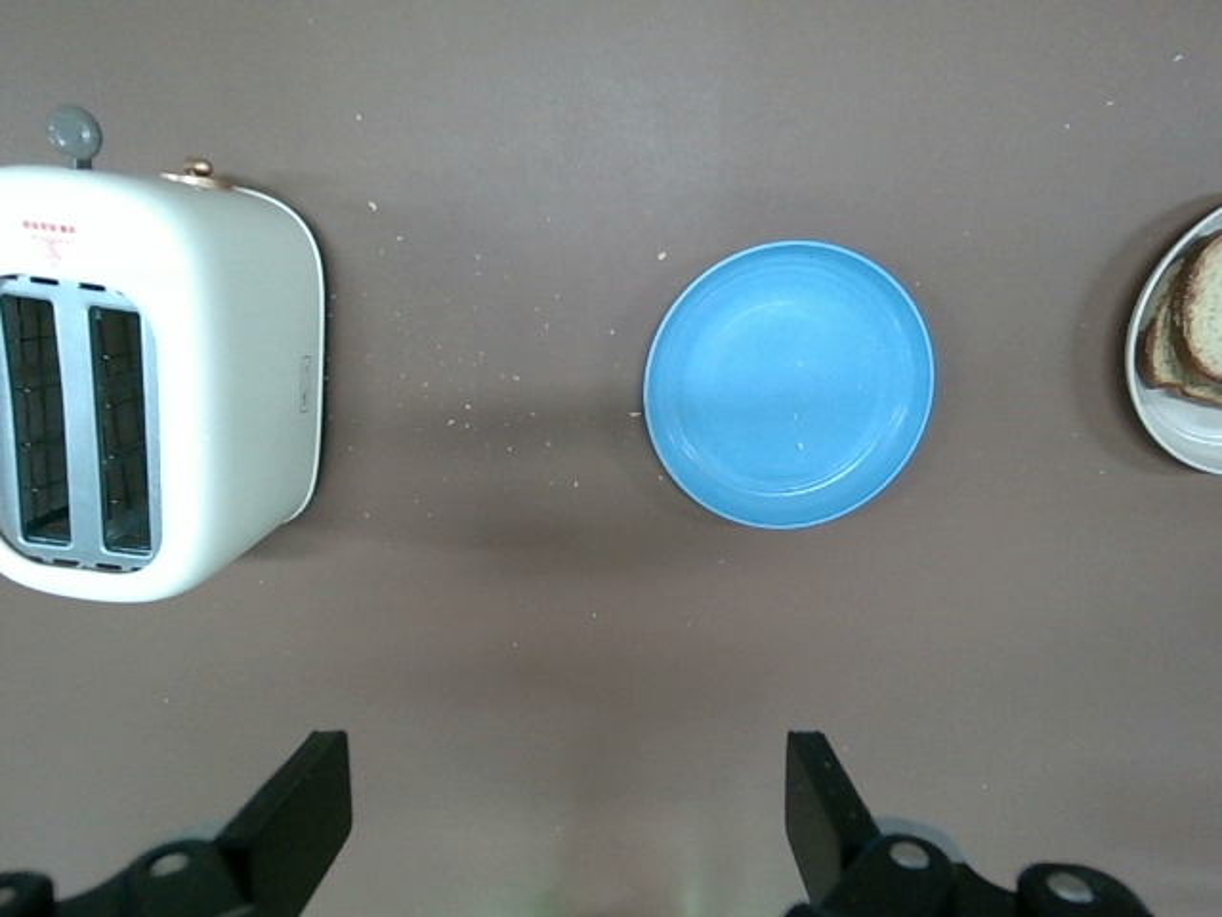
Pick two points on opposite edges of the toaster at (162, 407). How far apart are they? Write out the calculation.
Physical size ≈ 21.9 cm
Edge pixels: (162, 176), (162, 597)
Apparent size = 597 - 176 = 421 px
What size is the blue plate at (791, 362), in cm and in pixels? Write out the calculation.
Physical size ≈ 19.9 cm
Edge pixels: (684, 490), (892, 281)
Apparent size = sqrt((892 - 684)^2 + (490 - 281)^2) = 295 px
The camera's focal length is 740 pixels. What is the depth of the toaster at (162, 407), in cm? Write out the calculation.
Distance = focal length * physical size / apparent size = 740 * 21.9 / 421 = 38.5 cm
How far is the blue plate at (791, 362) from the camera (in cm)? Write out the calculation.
Distance = focal length * physical size / apparent size = 740 * 19.9 / 295 = 49.9 cm
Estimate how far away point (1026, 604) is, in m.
0.58
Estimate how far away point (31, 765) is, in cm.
61.6
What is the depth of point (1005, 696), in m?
0.60
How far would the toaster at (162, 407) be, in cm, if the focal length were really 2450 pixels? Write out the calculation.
Distance = focal length * physical size / apparent size = 2450 * 21.9 / 421 = 127.4 cm
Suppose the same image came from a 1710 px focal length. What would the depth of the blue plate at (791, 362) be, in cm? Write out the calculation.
Distance = focal length * physical size / apparent size = 1710 * 19.9 / 295 = 115.4 cm
